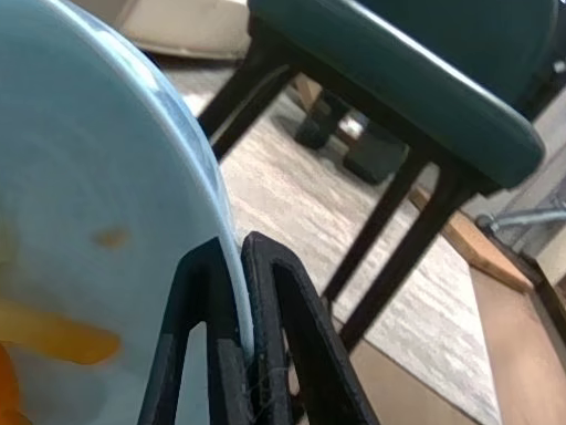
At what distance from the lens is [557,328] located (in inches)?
120.95

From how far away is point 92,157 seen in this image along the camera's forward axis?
144 mm

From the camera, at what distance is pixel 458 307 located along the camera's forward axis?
247.0 cm

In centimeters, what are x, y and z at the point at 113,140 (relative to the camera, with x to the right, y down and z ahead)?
(-3.4, -1.4, 14.0)

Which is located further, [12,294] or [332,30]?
[332,30]

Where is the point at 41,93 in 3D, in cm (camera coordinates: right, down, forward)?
(-4.8, -2.3, 13.9)

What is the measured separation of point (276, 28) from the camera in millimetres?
889

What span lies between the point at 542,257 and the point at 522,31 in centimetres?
255.9

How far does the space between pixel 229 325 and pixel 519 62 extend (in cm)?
125.5

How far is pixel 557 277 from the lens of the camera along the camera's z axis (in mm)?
3413

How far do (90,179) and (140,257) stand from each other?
1.9 centimetres

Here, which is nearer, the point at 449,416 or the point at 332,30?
the point at 332,30

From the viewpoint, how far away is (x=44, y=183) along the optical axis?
149 millimetres

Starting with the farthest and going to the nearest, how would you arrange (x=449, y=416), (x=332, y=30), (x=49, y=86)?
1. (x=449, y=416)
2. (x=332, y=30)
3. (x=49, y=86)

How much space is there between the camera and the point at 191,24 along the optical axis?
9.414 feet

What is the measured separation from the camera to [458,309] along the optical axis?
244.3cm

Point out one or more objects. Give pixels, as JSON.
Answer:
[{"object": "green padded chair", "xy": [411, 52]}]

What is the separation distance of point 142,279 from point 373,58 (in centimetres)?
76.1
